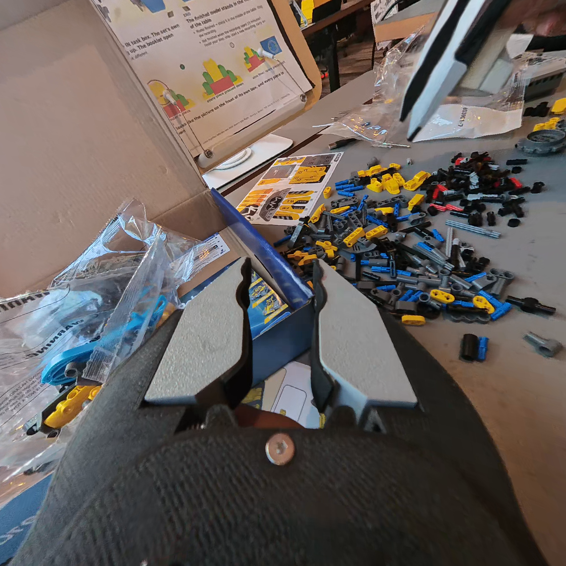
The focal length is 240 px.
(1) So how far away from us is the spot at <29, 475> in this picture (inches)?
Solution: 5.7 inches.
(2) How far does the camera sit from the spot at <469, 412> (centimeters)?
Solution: 6.0 centimeters.
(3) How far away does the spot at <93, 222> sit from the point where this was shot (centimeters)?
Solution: 28.0 centimeters.
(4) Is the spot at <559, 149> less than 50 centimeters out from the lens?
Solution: Yes.
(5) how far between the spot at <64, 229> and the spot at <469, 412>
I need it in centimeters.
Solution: 38.0 centimeters.
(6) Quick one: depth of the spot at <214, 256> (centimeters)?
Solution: 30.2 centimeters.
